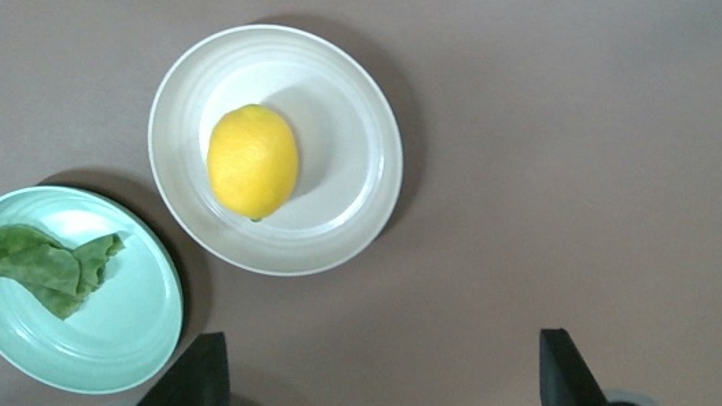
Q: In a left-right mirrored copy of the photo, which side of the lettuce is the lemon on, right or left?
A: left
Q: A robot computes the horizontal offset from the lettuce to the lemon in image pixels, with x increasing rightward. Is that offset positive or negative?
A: positive
